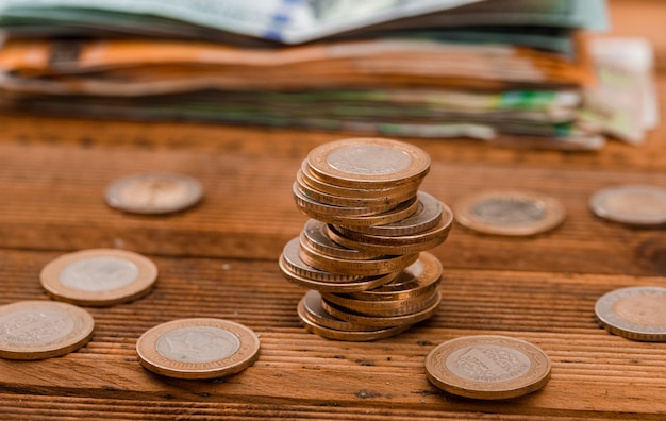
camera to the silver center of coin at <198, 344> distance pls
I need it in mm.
Approximately 368 millimeters.

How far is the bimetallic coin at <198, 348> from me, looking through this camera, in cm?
About 36.7 centimeters from the camera.

